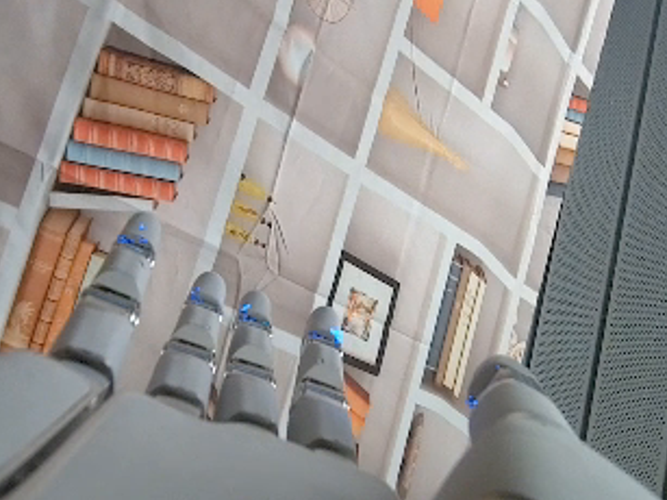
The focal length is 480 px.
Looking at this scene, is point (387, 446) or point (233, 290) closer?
point (233, 290)

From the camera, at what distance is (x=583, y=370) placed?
4.579 feet

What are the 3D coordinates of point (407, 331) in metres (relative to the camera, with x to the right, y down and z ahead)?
(0.089, 0.097, 0.613)

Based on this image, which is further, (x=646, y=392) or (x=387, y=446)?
(x=646, y=392)

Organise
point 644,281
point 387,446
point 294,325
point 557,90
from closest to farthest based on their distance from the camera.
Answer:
1. point 294,325
2. point 387,446
3. point 557,90
4. point 644,281

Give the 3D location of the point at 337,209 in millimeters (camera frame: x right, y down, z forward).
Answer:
(1, -40, 566)

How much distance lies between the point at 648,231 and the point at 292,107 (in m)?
1.277

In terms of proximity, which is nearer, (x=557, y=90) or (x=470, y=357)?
(x=470, y=357)

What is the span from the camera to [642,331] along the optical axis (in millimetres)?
1328

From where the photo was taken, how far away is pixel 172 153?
463mm

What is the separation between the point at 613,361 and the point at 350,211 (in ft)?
3.593

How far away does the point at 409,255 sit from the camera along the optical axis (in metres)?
0.620

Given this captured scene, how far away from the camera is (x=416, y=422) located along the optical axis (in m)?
0.614

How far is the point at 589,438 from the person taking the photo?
1.299m

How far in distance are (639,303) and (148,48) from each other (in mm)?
1370

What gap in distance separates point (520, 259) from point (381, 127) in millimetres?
289

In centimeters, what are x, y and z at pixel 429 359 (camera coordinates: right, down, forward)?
(12.0, 13.4, 63.1)

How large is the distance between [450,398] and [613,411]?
2.844ft

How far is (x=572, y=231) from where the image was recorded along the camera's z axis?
1.628m

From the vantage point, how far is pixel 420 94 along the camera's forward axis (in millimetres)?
644

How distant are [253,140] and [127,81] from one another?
13.0 centimetres

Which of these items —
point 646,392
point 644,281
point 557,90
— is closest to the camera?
point 557,90

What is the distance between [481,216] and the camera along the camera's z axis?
69.5cm
